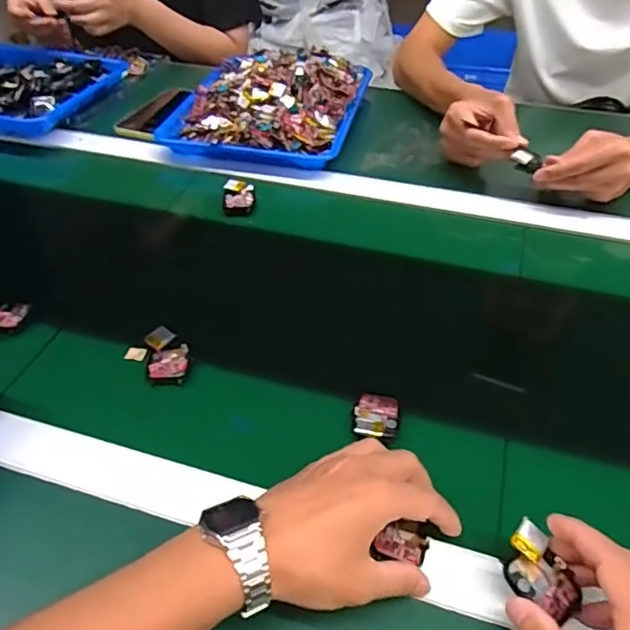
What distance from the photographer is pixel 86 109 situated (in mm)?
806

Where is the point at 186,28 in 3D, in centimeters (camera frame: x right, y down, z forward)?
(-21.5, -47.8, 95.2)

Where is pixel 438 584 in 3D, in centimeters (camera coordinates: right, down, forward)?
(7.8, 17.1, 36.2)

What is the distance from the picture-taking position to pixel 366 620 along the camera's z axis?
13.40 inches

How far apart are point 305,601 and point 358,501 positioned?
5.9 centimetres

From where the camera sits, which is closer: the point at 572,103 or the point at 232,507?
the point at 232,507

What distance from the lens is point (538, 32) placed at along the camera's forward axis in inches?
33.47

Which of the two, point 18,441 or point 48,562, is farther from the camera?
point 18,441

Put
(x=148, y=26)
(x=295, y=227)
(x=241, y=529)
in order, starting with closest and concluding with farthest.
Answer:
(x=241, y=529) < (x=295, y=227) < (x=148, y=26)

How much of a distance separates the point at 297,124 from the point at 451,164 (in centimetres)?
20.3

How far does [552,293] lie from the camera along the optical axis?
103.9 centimetres

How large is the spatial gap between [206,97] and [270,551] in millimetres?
663

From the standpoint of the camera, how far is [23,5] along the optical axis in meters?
0.871

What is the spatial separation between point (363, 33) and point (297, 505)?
4.426 ft

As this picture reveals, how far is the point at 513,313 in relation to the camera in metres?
1.081

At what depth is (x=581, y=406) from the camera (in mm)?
945

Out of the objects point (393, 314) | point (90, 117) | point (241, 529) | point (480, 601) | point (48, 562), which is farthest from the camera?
point (393, 314)

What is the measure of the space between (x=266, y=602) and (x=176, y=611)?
55 millimetres

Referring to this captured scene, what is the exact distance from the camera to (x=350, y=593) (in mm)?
319

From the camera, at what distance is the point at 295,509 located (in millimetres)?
319

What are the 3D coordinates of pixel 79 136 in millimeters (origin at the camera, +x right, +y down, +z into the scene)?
(-320, -244, 779)

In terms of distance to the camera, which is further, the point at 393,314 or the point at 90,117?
the point at 393,314

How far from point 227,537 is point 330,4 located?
1.460 meters
